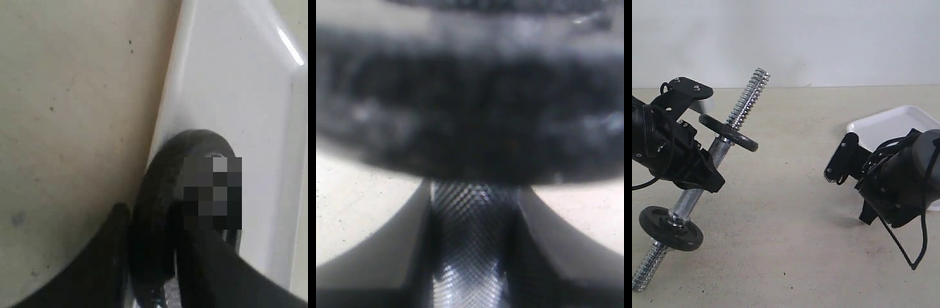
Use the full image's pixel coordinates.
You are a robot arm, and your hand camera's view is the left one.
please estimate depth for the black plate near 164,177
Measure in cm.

11.7

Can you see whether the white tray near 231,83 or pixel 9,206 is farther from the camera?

white tray near 231,83

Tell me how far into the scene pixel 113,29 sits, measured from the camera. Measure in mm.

132

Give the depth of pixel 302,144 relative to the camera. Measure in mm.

295

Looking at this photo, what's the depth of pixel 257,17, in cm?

22.8

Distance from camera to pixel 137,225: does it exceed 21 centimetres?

no

